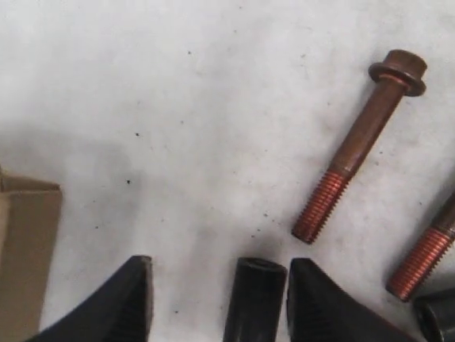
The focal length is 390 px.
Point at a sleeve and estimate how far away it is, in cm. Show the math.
Pixel: (254, 313)
Edge pixels: (228, 310), (278, 318)
Span in the image = √((278 - 228)² + (318 - 310)²) = 51 px
Actual span ≈ 1.7 cm
Depth = focal length · actual span / span in the image = 390 · 1.7 / 51 = 13.0 cm
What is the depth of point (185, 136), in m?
0.151
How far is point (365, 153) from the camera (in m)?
0.139
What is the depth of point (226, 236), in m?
0.149
